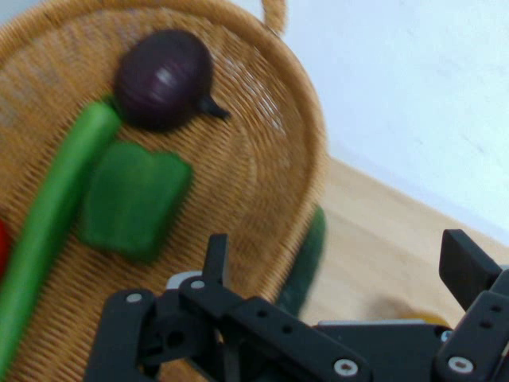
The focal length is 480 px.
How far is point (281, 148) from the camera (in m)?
0.384
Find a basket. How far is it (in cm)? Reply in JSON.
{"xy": [270, 151], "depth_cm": 39.1}
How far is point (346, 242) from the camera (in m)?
0.390
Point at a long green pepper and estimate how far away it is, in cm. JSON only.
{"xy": [56, 207], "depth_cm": 34.6}
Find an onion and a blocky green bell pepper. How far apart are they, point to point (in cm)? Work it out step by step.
Onion: pixel (163, 79), depth ≈ 33.4 cm
Blocky green bell pepper: pixel (130, 199), depth ≈ 31.3 cm
Gap in the image plane ≈ 8.5 cm
Depth gap = 33.4 − 31.3 = 2.1 cm
Distance = √(gap in the image plane² + depth gap²) = √(8.5² + 2.1²) = 8.8 cm
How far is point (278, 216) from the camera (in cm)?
36.2
